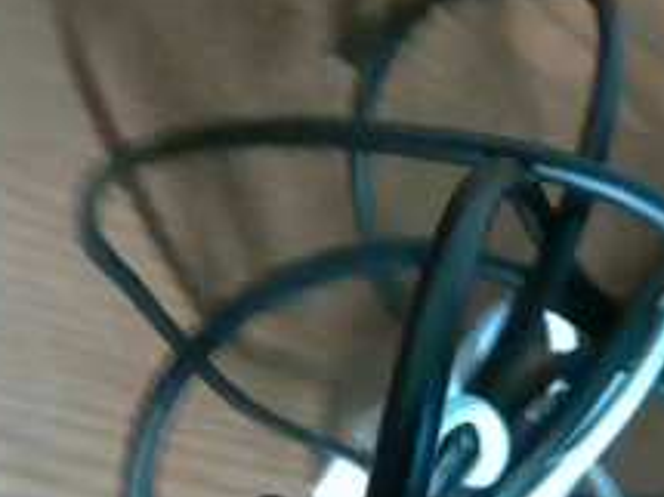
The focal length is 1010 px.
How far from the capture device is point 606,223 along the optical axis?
1.141 ft

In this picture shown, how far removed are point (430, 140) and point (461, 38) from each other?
3.2 cm

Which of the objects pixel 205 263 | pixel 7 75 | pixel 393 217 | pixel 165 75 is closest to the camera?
pixel 7 75

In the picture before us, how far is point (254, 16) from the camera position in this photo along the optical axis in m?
0.253

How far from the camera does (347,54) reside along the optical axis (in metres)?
0.272

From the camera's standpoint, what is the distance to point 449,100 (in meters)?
0.296

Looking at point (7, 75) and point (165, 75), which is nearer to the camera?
point (7, 75)

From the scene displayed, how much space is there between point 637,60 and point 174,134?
0.562 ft

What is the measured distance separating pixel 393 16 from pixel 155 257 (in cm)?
9.3

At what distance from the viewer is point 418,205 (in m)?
0.300

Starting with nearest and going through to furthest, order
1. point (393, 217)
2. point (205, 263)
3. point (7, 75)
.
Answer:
1. point (7, 75)
2. point (205, 263)
3. point (393, 217)

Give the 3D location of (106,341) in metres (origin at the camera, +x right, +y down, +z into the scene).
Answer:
(-0.056, 0.023, 0.254)

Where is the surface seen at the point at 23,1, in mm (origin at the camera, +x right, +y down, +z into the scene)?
(-68, -55, 221)

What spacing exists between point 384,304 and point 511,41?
89 millimetres

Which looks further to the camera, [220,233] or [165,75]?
[220,233]

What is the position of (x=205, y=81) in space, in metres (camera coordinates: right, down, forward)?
(-0.032, -0.042, 0.251)

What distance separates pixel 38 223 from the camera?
0.776 ft

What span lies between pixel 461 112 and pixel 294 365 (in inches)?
3.54

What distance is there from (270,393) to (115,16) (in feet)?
0.373

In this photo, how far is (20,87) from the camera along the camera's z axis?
0.742 ft

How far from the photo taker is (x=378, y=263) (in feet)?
0.973

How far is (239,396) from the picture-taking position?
281mm

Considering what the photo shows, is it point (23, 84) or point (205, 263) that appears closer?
point (23, 84)
